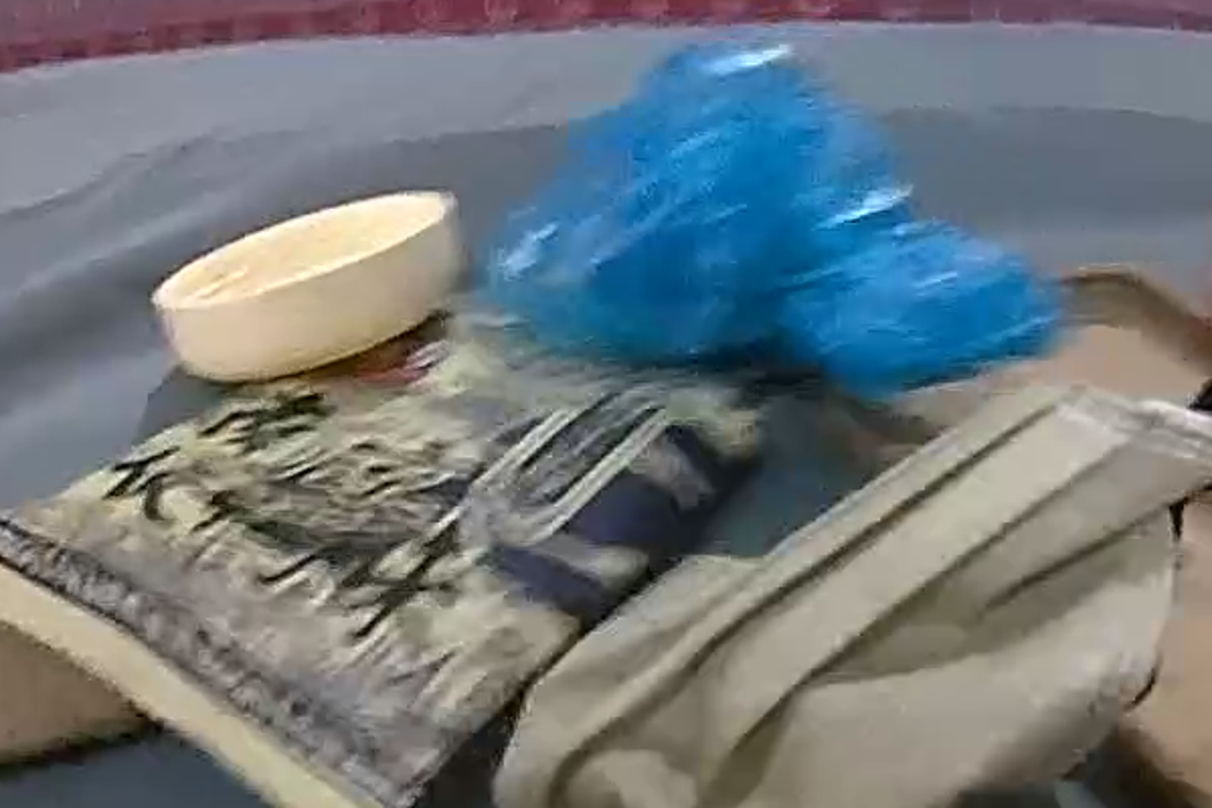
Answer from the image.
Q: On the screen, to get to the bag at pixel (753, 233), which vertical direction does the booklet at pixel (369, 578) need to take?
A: up
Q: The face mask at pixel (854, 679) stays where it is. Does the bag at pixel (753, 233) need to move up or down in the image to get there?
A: down
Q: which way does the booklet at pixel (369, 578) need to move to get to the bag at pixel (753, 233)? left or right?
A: right
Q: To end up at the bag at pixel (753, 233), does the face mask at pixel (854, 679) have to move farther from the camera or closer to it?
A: farther
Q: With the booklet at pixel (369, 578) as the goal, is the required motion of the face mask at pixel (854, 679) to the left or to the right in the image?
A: left
